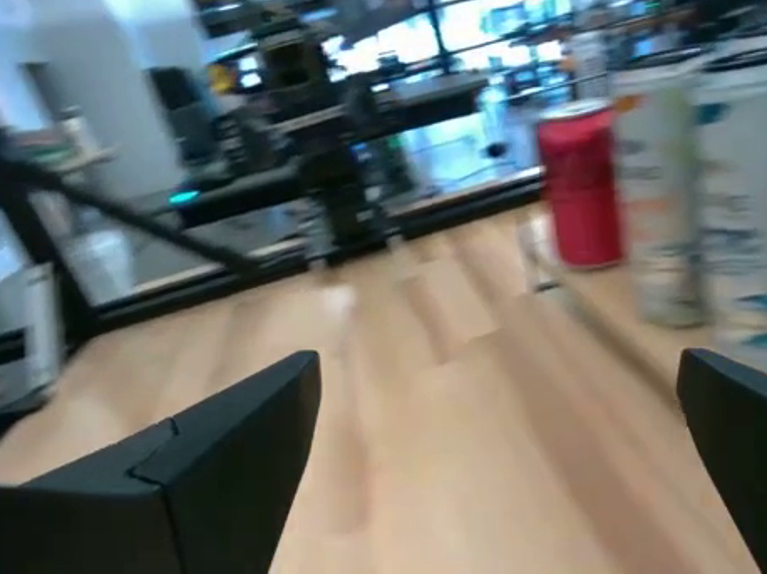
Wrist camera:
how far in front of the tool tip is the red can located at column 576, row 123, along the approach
Roughly 29.9 cm.
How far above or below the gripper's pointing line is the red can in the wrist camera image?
Up: 2.2 cm.
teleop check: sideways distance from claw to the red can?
Right: 7.5 cm.
